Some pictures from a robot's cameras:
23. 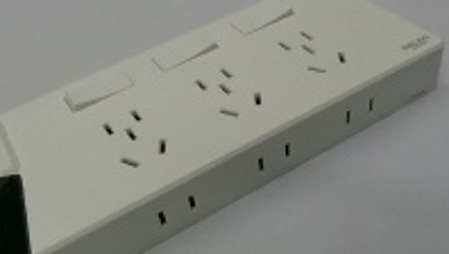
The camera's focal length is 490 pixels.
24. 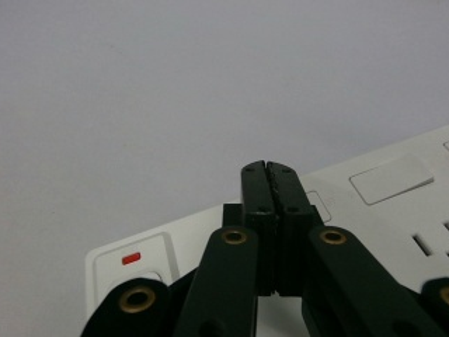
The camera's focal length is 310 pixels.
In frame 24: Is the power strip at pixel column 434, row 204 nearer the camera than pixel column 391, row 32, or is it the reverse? The power strip at pixel column 434, row 204.
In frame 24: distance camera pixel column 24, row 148 About 19cm.
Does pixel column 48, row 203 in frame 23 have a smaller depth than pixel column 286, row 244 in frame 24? Nope.
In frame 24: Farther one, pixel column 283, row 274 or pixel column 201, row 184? Pixel column 201, row 184.
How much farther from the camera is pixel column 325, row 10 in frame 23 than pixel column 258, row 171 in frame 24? 15cm.
